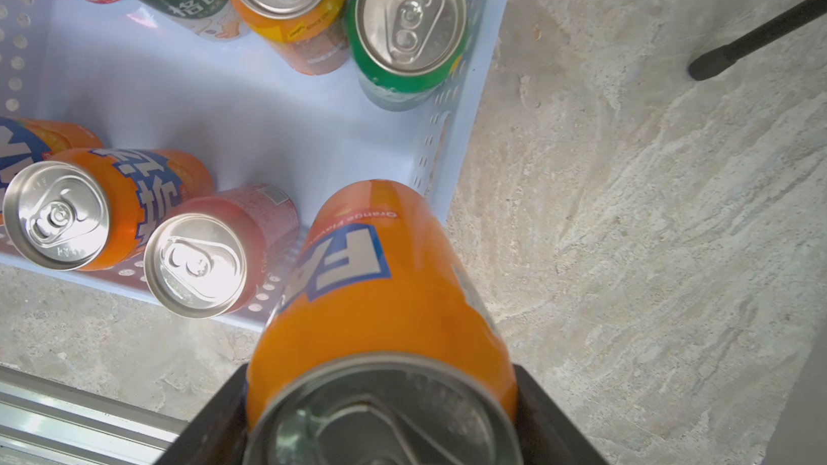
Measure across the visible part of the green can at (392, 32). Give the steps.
Real size ≈ 6.0 cm
Endpoints: (350, 43), (465, 16)
Size in the image = sqrt((465 - 350)^2 + (43 - 16)^2) = 118 px
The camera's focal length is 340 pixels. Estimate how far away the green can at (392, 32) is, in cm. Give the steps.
Distance = focal length * real size / size in the image = 340 * 6.0 / 118 = 17.3 cm
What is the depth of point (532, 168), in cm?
29.3
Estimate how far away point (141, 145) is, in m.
0.286
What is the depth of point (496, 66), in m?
0.284
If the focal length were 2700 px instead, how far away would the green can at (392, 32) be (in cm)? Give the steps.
Distance = focal length * real size / size in the image = 2700 * 6.0 / 118 = 137.3 cm
